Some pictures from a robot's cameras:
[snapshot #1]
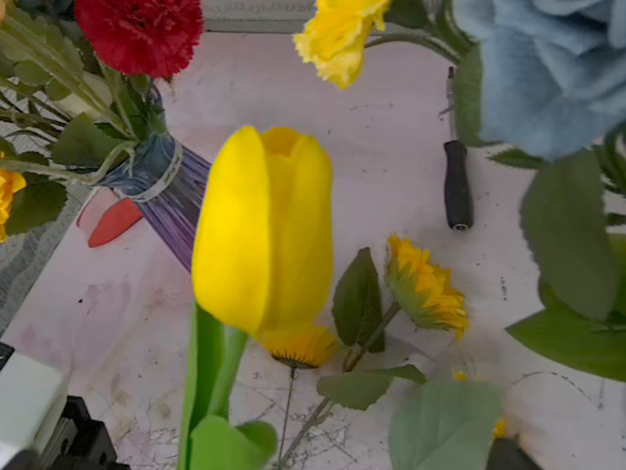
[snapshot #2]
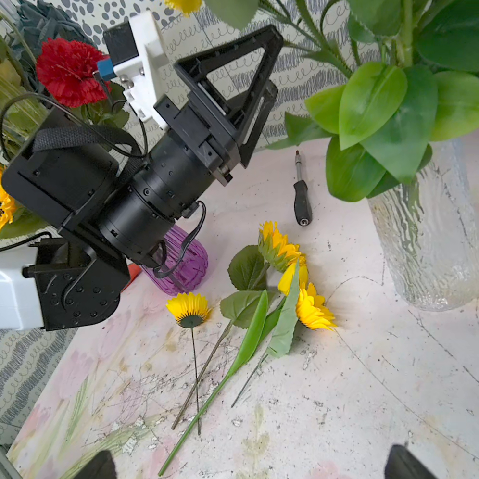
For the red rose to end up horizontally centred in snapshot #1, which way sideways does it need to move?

right

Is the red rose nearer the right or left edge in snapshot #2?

left

